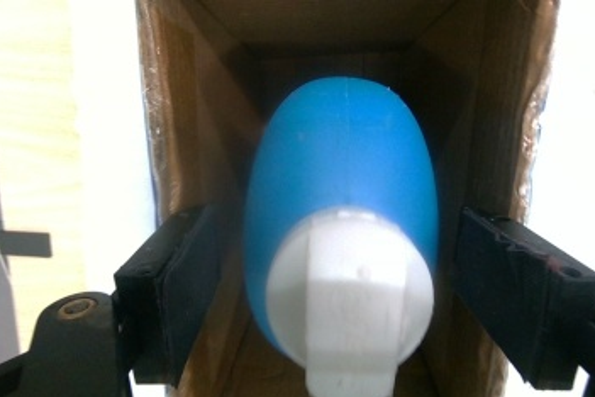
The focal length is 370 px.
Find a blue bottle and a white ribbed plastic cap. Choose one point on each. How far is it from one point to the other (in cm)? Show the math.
Blue bottle: at (343, 178), depth ≈ 8.6 cm
White ribbed plastic cap: at (350, 294), depth ≈ 6.4 cm
Gap across the image ≈ 2.1 cm
Depth gap = 8.6 − 6.4 = 2.2 cm
Distance = √(gap across the image² + depth gap²) = √(2.1² + 2.2²) = 3.0 cm
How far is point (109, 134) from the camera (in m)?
0.28
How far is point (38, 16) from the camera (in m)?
0.27
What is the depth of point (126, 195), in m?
0.28
